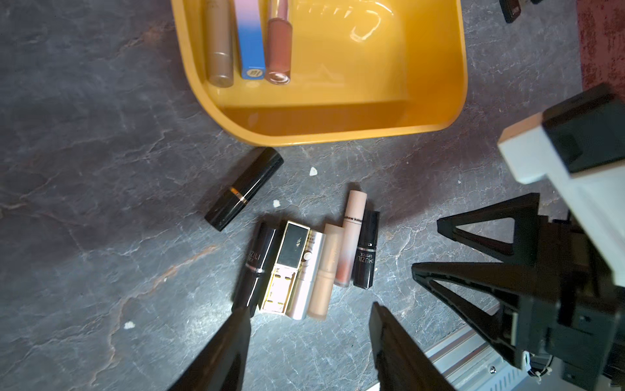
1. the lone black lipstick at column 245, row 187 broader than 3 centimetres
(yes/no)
No.
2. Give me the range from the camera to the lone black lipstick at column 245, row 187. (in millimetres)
184 millimetres.
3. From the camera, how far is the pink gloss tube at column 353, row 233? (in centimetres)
22.4 centimetres.
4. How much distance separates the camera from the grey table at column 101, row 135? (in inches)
6.5 inches.
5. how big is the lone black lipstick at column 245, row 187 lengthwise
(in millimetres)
79 millimetres.
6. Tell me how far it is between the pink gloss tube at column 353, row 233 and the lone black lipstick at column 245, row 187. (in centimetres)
11.5 centimetres.
